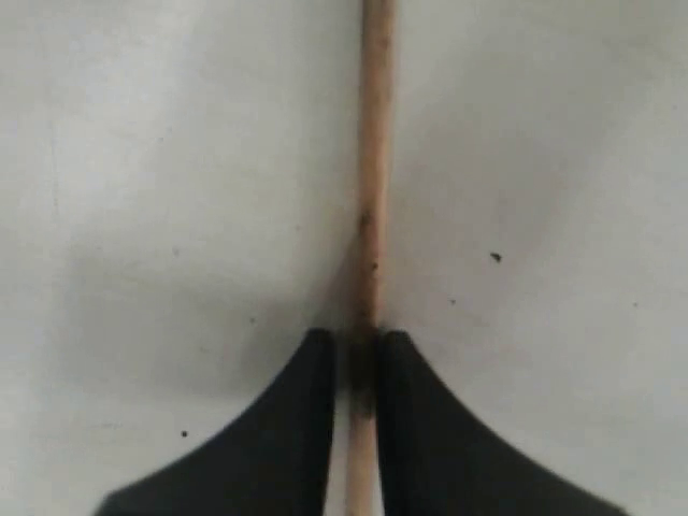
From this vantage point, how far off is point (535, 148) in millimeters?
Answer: 101 millimeters
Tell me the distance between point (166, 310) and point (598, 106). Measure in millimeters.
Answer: 92 millimeters
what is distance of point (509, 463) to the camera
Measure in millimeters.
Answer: 68 millimeters
